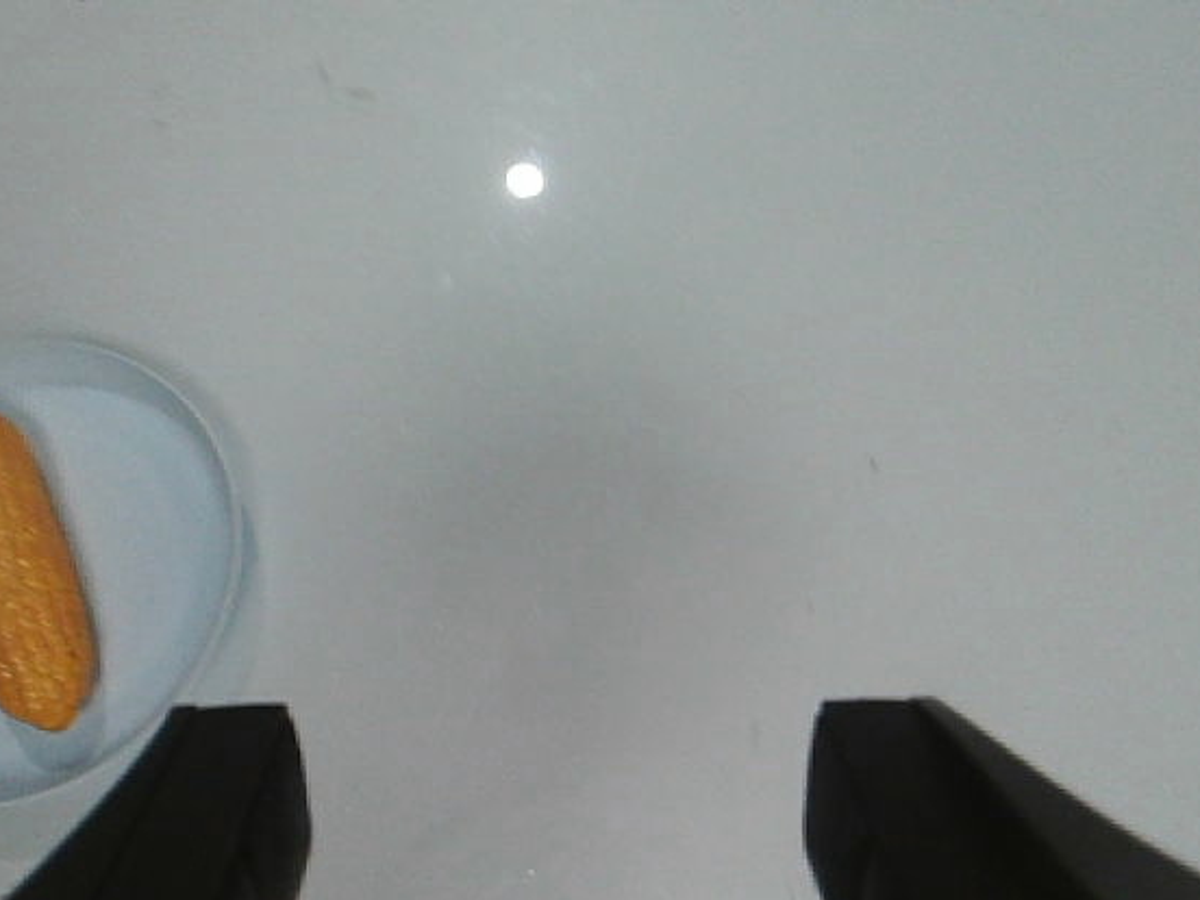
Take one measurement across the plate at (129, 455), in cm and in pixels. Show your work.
Real size: about 18.2 cm
Opposite edges: (44, 342), (44, 790)
Size in pixels = 790 - 342 = 448 px
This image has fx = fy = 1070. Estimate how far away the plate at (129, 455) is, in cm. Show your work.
Depth = focal length * real size / size in pixels = 1070 * 18.2 / 448 = 43.5 cm
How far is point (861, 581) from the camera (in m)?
0.41
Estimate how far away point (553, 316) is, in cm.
44.4
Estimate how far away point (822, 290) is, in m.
0.44
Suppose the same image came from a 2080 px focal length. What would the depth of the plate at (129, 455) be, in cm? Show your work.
Depth = focal length * real size / size in pixels = 2080 * 18.2 / 448 = 84.5 cm
